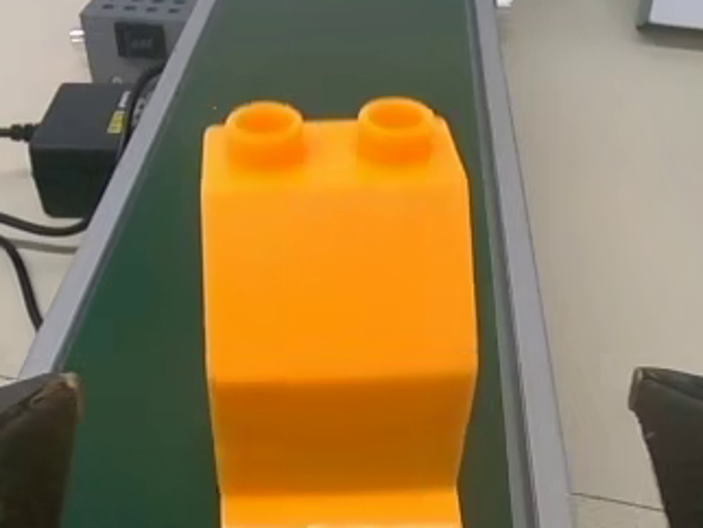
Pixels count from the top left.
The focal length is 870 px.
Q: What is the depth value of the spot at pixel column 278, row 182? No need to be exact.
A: 101mm or so.
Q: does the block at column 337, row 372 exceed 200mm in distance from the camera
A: no
